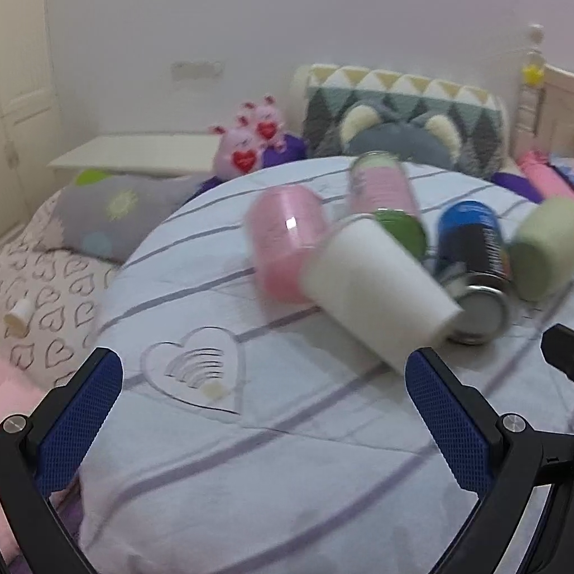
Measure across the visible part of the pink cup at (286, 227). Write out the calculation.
Actual size ≈ 8.8 cm
Edges: (278, 186), (303, 303)
Apparent size = √((303 − 278)² + (303 − 186)²) = 120 px
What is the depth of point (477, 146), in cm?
88.2
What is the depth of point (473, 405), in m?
0.071
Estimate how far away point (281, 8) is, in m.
1.026
